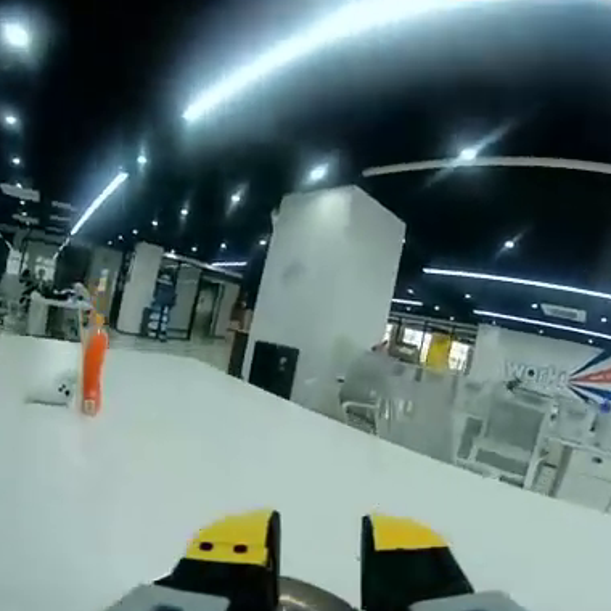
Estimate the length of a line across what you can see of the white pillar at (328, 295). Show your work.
Real span ~ 139.3 cm
Endpoints: (262, 279), (388, 310)
Span in pixels = sqrt((388 - 262)**2 + (310 - 279)**2) = 130 px
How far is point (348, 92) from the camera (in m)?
2.04
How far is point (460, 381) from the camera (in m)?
2.13
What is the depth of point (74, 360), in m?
1.09
